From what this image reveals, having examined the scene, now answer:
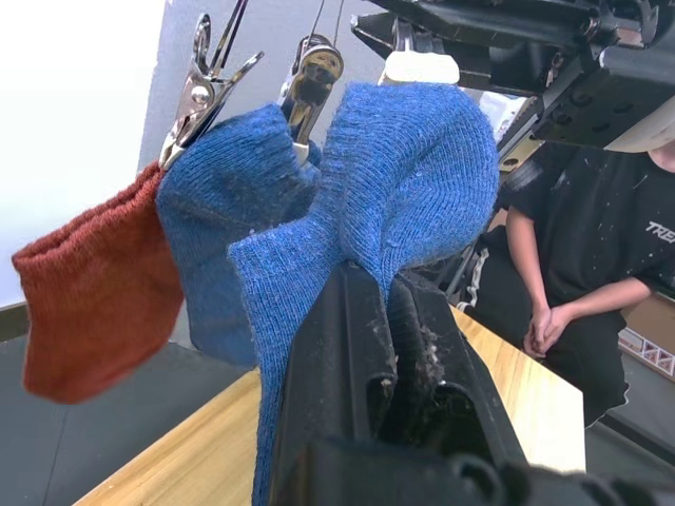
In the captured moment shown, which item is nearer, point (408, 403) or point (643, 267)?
point (408, 403)

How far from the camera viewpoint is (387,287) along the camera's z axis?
0.091m

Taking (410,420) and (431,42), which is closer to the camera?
(410,420)

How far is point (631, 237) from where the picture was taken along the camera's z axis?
906 millimetres

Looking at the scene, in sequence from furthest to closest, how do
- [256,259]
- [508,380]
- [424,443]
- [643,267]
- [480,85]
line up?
[643,267] > [508,380] > [480,85] > [256,259] > [424,443]

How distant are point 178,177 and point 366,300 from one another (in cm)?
7.1

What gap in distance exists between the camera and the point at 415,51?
0.122m

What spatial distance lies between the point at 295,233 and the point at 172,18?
3.054ft

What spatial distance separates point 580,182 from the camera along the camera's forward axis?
92.3cm

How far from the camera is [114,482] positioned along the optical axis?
0.254 metres

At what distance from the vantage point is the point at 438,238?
0.099 metres

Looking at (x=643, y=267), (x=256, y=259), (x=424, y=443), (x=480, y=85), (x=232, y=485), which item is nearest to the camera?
(x=424, y=443)

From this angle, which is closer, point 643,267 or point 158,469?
point 158,469

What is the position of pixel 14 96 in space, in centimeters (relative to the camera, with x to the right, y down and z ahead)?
(-57.1, -27.5, 71.6)

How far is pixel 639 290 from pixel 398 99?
106.5 centimetres

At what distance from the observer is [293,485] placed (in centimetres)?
5.0

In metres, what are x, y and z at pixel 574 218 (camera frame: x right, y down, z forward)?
(0.540, -0.077, 0.933)

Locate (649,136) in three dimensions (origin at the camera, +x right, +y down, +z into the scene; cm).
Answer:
(10.5, -3.9, 13.6)

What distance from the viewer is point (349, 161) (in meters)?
0.098

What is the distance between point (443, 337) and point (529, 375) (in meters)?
0.596

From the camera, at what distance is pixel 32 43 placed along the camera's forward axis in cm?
70.7

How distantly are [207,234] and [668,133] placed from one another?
15.6 cm

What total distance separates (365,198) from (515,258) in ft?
3.201
